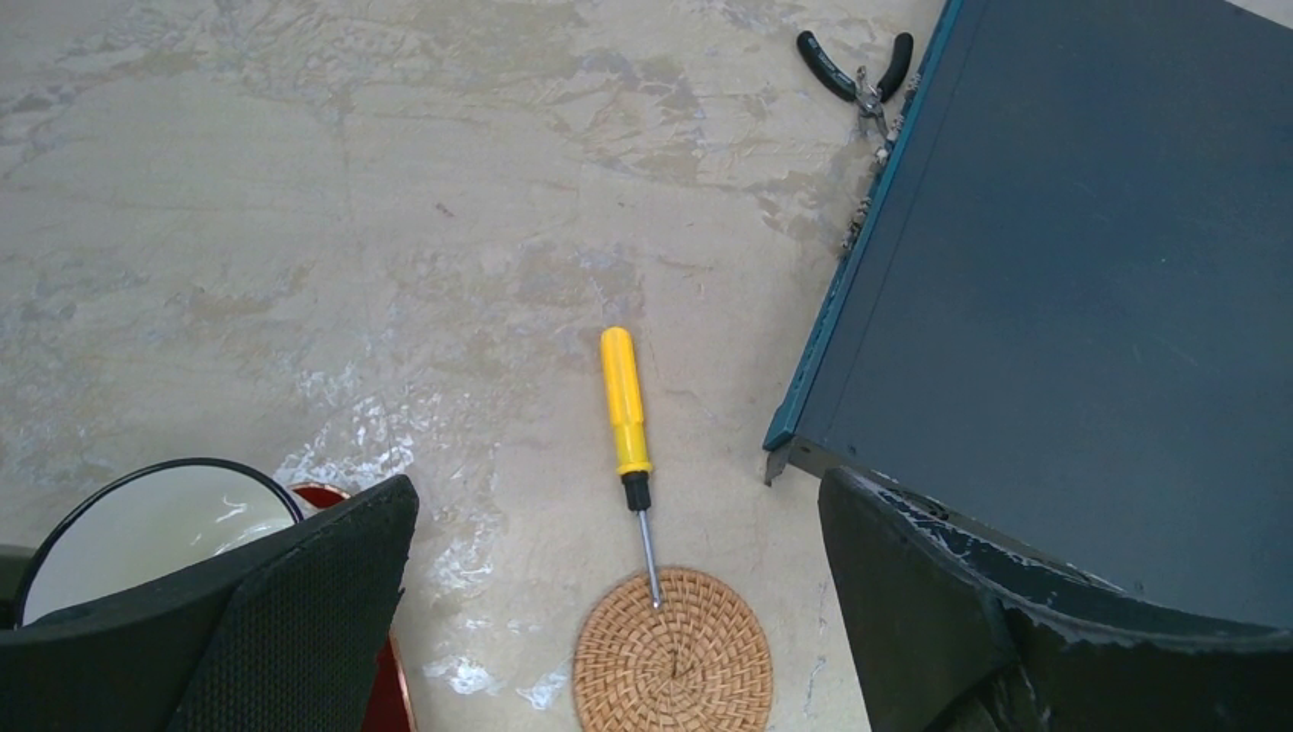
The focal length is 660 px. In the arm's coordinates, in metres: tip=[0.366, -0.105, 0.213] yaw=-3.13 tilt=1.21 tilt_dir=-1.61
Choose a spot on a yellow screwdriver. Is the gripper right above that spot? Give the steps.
Yellow screwdriver: at (616, 343)
Spot straight below the gripper: (593, 563)
Gap right in the picture ~ 0.008 m
Gap up in the picture ~ 0.113 m
Picture right, in the arm's axes = (cos(yaw), sin(yaw)) = (cos(-3.13), sin(-3.13)) = (-1.000, -0.012)
Picture up, in the arm's axes = (-sin(yaw), cos(yaw)) = (0.012, -1.000)
Move = gap right * picture right + gap up * picture up = 0.008 * (-1.000, -0.012) + 0.113 * (0.012, -1.000) = (-0.007, -0.113) m
Goal = tip + move = (0.366, -0.105) + (-0.007, -0.113) = (0.359, -0.218) m
Distance to move = sqrt((-0.007)**2 + (-0.113)**2) = 0.113 m
Lined up (within 0.02 m)? 0.113 >= 0.02, so no
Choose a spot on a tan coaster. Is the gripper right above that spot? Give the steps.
Tan coaster: at (671, 662)
Spot straight below the gripper: (593, 563)
Gap right in the picture ~ 0.038 m
Gap up in the picture ~ -0.046 m
Picture right, in the arm's axes = (cos(yaw), sin(yaw)) = (cos(-3.13), sin(-3.13)) = (-1.000, -0.012)
Picture up, in the arm's axes = (-sin(yaw), cos(yaw)) = (0.012, -1.000)
Move = gap right * picture right + gap up * picture up = 0.038 * (-1.000, -0.012) + (-0.046) * (0.012, -1.000) = (-0.039, 0.046) m
Goal = tip + move = (0.366, -0.105) + (-0.039, 0.046) = (0.327, -0.059) m
Distance to move = sqrt((-0.039)**2 + 0.046**2) = 0.060 m
Lined up (within 0.02 m)? 0.060 >= 0.02, so no
